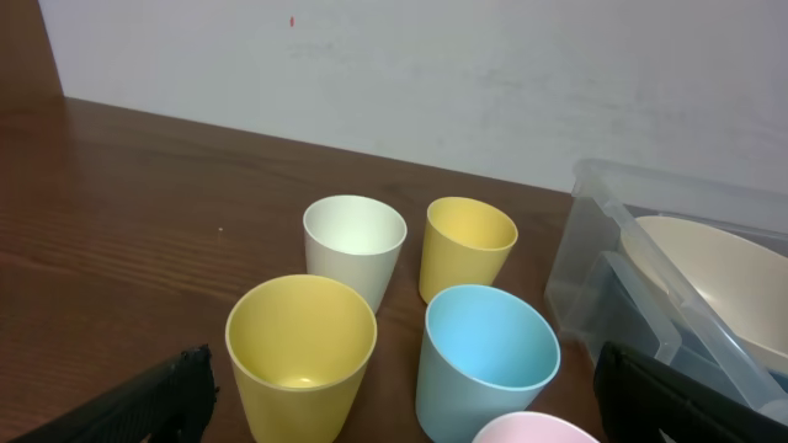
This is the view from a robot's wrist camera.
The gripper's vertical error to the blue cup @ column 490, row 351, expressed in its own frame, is 125 millimetres down.
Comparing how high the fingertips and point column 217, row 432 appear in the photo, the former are higher.
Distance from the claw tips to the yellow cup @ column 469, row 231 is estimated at 280 millimetres.
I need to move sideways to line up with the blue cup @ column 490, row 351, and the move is 64 millimetres to the right.
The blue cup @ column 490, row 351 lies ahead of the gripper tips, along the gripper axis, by 133 millimetres.
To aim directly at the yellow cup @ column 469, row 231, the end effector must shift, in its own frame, down.
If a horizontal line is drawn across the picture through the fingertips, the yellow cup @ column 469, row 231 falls above it.
